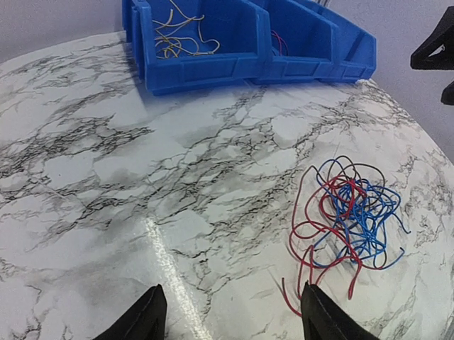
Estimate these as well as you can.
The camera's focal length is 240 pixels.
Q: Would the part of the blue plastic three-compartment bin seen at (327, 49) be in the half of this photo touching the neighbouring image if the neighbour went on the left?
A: no
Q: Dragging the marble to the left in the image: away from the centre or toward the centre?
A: away from the centre
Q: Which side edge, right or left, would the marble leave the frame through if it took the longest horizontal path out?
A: right
